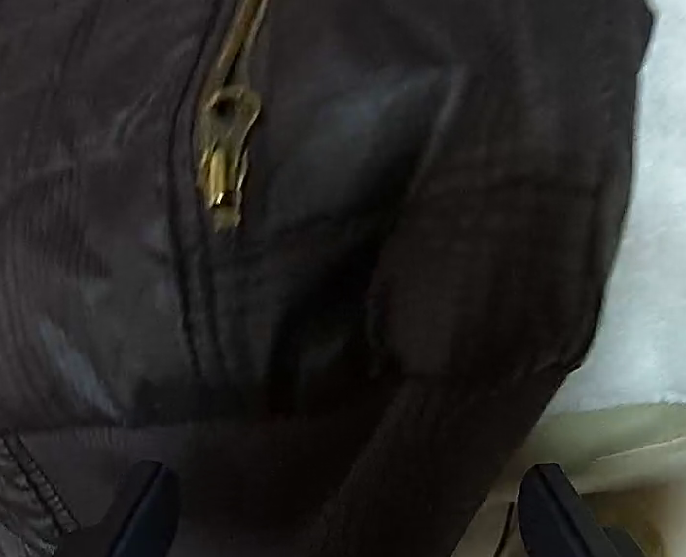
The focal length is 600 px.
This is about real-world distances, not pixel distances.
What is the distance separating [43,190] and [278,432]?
3.91 inches

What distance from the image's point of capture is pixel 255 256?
5.34 inches

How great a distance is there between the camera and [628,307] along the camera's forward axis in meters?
0.14

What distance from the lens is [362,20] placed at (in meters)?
0.13

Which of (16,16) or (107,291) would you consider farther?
(16,16)

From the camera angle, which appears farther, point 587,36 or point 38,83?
point 38,83

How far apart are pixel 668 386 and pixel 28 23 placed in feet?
0.88

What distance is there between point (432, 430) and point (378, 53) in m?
0.08

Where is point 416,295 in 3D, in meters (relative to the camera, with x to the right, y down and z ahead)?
(0.015, 0.003, 0.117)

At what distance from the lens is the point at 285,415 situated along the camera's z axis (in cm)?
14.9

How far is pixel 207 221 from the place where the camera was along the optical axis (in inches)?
5.44

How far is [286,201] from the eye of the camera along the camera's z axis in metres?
0.13

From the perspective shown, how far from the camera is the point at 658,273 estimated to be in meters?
0.14

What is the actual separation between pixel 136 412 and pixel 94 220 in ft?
0.18

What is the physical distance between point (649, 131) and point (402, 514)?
4.24 inches

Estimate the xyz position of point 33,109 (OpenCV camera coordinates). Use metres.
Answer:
(-0.105, -0.059, 0.179)

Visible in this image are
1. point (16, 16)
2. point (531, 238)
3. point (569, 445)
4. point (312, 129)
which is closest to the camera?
point (531, 238)

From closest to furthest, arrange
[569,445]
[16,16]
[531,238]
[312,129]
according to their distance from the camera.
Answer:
[531,238], [312,129], [569,445], [16,16]

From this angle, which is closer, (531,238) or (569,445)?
(531,238)

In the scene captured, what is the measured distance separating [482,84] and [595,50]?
2.5 centimetres

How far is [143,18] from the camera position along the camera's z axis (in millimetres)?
176

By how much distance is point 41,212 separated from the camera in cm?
16.0

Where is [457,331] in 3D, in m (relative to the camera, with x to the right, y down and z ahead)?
(0.022, 0.010, 0.112)
